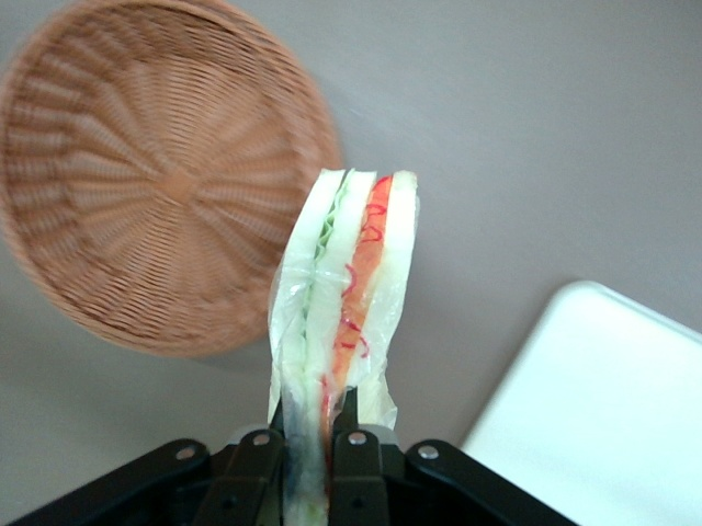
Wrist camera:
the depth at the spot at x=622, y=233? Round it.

Depth: 15 in.

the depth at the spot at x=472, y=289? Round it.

Depth: 16 in.

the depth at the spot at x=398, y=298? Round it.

Depth: 6 in.

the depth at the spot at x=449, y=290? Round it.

Depth: 16 in.

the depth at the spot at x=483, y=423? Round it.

Depth: 17 in.

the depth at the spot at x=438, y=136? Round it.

Depth: 15 in.

